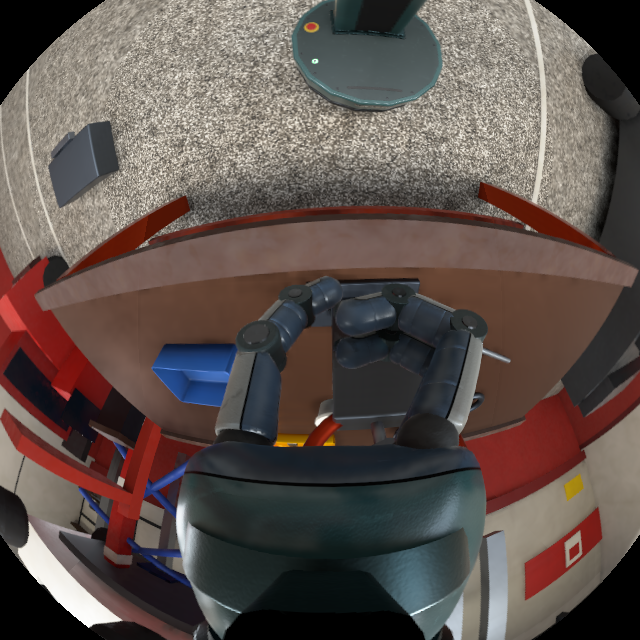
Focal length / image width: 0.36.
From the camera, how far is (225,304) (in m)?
0.335

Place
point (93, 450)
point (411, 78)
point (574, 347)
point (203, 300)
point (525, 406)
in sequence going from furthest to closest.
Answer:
point (93, 450)
point (525, 406)
point (411, 78)
point (574, 347)
point (203, 300)

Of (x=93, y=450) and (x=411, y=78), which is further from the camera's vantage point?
(x=93, y=450)

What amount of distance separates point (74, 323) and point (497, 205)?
64.22 inches

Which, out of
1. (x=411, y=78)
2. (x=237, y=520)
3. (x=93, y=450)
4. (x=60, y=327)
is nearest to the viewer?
(x=237, y=520)

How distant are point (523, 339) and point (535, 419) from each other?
13.507 ft

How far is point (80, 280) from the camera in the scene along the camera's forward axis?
27.1cm

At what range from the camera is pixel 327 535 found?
2.4cm

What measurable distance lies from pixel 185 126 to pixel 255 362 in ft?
4.187

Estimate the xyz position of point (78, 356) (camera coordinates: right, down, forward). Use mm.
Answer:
(-1941, 293, 1121)

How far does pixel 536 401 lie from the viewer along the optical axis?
0.627 meters

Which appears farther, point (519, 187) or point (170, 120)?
point (519, 187)

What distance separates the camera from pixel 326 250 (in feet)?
0.833

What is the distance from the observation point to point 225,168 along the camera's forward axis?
86.8 cm

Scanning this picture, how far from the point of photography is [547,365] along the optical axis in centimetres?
45.2

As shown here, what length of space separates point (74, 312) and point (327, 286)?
2.226 feet

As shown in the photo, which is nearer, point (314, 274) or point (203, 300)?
point (314, 274)

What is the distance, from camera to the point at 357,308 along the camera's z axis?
79mm

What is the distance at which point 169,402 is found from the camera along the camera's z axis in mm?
602

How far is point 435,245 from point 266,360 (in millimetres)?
248

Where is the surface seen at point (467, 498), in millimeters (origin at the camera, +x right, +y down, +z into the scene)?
(27, 33, 28)

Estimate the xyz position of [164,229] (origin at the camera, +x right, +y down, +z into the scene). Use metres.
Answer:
(-0.893, -0.520, 1.055)
